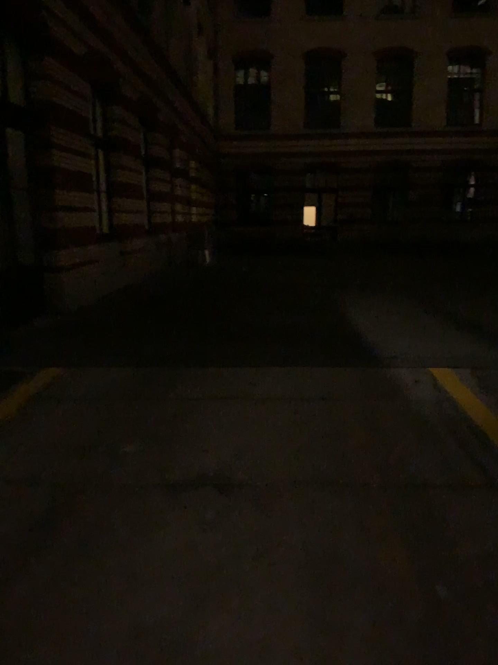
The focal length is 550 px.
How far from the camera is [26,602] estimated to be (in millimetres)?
2051

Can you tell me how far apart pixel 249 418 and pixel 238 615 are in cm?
172

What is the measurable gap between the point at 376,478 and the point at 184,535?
1064 mm

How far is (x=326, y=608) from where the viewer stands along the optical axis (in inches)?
79.1

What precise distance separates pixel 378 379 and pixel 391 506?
180cm

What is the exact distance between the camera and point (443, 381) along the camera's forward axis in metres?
4.20

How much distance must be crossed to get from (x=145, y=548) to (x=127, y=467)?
73 centimetres

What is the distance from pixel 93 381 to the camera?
4.33 meters

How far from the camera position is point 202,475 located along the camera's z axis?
2924mm

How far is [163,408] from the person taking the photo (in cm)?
382

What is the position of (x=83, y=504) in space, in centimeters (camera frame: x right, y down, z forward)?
(-80, 86, 267)

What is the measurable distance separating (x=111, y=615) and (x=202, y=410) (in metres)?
1.85

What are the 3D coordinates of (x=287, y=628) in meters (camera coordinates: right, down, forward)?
(0.14, 1.05, 1.92)

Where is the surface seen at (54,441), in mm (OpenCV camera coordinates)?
(-1167, 701, 3334)

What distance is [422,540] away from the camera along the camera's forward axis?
238 centimetres

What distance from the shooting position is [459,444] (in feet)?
10.7

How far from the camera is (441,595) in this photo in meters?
2.07

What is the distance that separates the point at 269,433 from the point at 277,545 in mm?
1093
